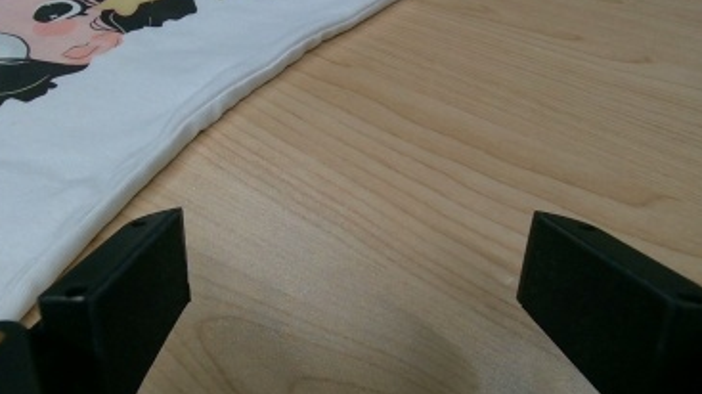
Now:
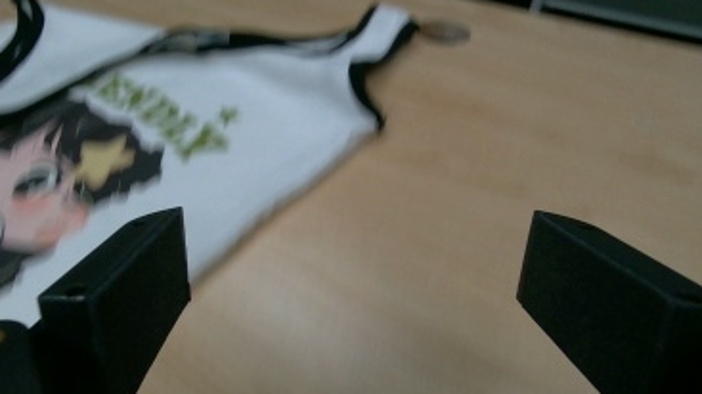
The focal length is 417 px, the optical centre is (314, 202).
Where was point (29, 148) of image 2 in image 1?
out of view
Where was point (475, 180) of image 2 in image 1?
[531, 26]
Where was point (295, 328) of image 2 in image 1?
[357, 135]
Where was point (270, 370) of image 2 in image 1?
[334, 168]
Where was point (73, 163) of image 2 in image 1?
[98, 1]
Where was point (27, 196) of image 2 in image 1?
[51, 21]
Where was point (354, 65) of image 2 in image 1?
out of view
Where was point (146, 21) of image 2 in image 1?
out of view
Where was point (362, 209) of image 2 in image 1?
[415, 44]
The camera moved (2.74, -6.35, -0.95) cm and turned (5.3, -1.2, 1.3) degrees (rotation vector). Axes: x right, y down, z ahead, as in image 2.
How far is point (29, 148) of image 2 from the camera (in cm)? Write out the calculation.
In image 1: out of view, so can't triangulate
Estimated depth ≈ 24.9 cm
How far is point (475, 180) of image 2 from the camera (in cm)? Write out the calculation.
In image 1: (531, 26)
Lens distortion: small
Without the rotation = (531, 26) rotated by (-5.3, 1.2, -1.3) degrees = (531, 63)
Parallax in y = 63 - 180 = -117 px
Pixels from centre = 63 - 202 = -139 px
Depth = (focal length · move down - pixels from centre · move ahead) / parallax = (417 · (-6.35) - (-139) · (-0.95)) / (-117) = (-2647.95 - 132.05) / (-117) = -2780 / (-117) = 23.8 cm
